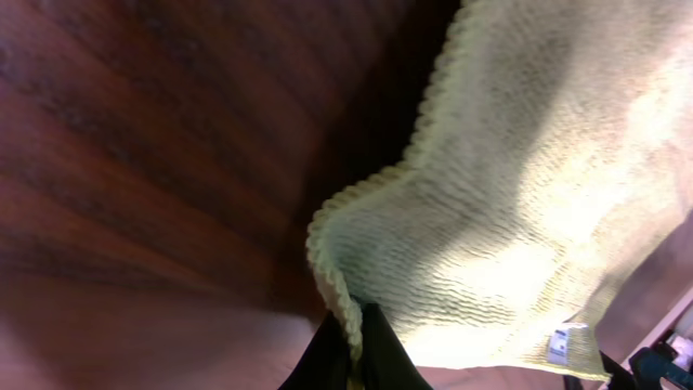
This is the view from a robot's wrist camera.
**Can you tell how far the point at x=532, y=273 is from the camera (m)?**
0.152 m

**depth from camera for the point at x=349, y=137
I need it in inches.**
2.7 in

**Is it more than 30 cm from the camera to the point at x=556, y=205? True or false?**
false

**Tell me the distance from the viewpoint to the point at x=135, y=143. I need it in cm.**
5.0 cm

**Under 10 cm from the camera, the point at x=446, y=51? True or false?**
true

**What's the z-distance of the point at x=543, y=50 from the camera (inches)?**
3.3 in

